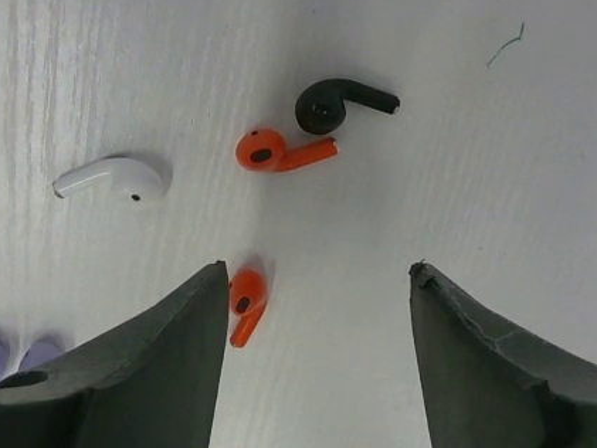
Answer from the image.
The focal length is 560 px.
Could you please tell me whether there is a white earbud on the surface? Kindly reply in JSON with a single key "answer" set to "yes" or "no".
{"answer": "yes"}
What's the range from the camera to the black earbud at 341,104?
16.5 cm
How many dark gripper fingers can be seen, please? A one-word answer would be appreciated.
Two
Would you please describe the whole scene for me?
Several stemmed earbuds in white, black and orange-red lie scattered on a pale surface. Two dark gripper fingers reach in from the bottom of the view, and some purplish rounded objects are partly visible at the lower left. A small thin dark green mark or strand can be seen at the upper right.
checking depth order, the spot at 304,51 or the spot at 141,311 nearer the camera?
the spot at 304,51
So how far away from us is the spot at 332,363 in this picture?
21.5 cm
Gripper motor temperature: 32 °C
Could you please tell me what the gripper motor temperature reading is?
It is 32 °C.
